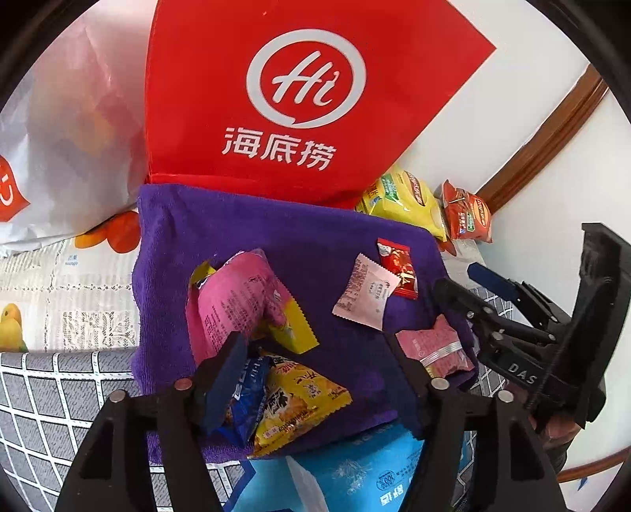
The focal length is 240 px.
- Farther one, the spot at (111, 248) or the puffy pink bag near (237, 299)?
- The spot at (111, 248)
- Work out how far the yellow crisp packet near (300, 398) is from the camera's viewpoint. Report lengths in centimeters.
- About 12.1cm
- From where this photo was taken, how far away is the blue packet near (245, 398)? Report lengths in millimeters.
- About 120mm
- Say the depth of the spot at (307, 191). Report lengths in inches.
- About 9.0in
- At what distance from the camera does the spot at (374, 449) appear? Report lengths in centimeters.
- About 13.3cm
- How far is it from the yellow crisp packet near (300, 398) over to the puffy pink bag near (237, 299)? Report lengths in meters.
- About 0.066m
